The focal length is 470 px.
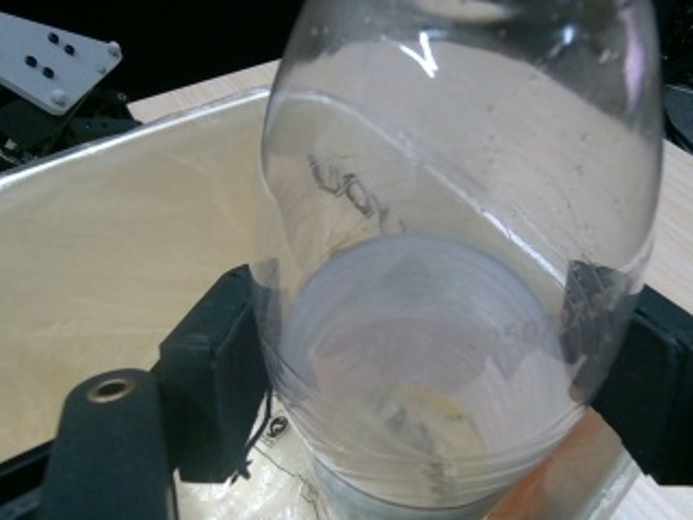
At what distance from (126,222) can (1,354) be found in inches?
2.33

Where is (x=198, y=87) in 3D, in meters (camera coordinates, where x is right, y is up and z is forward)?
(-0.130, 0.152, 0.423)

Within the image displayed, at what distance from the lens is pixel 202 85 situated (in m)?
0.42

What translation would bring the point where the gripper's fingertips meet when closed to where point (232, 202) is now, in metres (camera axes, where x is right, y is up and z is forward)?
(-0.062, 0.029, 0.080)

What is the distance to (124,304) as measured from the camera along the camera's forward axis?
0.19 m

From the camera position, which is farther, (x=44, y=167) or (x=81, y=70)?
(x=81, y=70)

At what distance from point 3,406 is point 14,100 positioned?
140 mm

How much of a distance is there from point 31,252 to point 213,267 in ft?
0.22

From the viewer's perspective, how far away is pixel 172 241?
0.19 m

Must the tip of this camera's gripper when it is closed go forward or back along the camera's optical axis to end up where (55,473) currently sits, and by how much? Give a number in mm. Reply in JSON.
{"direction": "back", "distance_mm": 59}

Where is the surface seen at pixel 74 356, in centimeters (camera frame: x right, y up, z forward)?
(-10.5, -3.8, 19.0)

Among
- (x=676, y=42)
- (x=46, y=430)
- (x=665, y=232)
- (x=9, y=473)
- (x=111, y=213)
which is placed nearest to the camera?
(x=9, y=473)

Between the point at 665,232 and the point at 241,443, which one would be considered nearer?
the point at 241,443

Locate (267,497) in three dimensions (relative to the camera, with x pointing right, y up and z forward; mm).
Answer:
(-35, -105, 211)

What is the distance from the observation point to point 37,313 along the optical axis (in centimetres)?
16.9

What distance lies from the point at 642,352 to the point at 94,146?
15.8 centimetres

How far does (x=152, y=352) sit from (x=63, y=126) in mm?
124

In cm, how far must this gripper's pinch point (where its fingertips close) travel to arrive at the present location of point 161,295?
13.0

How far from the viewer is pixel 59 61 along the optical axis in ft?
0.74

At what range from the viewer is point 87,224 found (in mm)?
163

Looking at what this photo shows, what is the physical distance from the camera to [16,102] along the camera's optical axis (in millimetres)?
224

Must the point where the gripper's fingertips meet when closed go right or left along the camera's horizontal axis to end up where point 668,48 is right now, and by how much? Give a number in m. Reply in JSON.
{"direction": "right", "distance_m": 1.051}

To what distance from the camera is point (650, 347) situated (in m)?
0.07

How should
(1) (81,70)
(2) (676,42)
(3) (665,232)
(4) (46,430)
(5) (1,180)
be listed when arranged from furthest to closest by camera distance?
(2) (676,42) → (3) (665,232) → (1) (81,70) → (4) (46,430) → (5) (1,180)

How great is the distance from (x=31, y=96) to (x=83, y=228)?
91mm

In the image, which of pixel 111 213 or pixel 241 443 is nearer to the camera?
pixel 241 443

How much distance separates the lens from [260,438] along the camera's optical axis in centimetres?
22.6
